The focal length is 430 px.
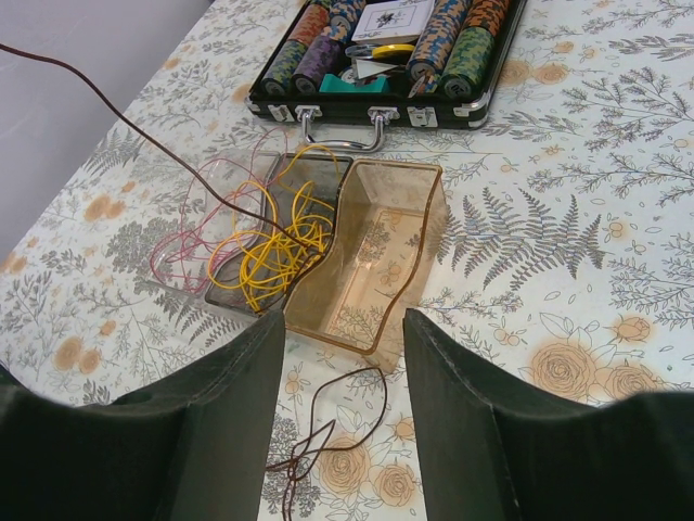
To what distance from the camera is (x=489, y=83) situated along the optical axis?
0.401 meters

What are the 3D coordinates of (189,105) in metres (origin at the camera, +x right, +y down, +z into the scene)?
(-0.240, -0.242, 0.642)

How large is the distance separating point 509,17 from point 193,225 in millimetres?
414

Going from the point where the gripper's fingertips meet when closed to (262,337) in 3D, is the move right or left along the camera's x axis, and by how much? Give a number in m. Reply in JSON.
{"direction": "left", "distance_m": 0.021}

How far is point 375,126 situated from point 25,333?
0.495m

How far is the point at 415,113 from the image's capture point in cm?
41.8

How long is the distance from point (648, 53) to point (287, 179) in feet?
1.177

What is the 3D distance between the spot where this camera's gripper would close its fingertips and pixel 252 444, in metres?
0.059

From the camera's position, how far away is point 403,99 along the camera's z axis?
428mm

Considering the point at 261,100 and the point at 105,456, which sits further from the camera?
the point at 261,100

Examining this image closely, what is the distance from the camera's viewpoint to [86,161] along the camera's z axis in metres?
0.678

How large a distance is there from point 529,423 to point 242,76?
0.678m

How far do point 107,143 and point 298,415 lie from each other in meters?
0.573

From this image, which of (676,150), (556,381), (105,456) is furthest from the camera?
(676,150)

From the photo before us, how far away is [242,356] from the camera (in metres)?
0.099

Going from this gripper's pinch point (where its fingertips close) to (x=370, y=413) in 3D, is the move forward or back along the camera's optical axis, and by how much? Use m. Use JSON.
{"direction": "forward", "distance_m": 0.180}

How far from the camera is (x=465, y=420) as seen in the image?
2.84 inches

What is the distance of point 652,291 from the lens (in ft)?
0.980

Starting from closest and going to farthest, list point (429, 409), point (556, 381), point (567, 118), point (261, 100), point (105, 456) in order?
point (105, 456)
point (429, 409)
point (556, 381)
point (567, 118)
point (261, 100)

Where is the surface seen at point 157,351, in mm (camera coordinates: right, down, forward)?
(-195, 88, 435)

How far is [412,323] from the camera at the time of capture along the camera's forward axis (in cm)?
13.3

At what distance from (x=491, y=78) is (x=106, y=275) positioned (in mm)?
490

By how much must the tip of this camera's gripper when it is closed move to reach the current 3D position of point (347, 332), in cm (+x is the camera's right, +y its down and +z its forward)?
(0.1, 3.9, 21.8)

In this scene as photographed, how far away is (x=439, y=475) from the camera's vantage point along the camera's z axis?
0.091 m

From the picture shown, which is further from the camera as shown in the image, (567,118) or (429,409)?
(567,118)

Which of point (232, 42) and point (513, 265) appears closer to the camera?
point (513, 265)

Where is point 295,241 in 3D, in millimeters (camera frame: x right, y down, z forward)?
(-48, -22, 397)
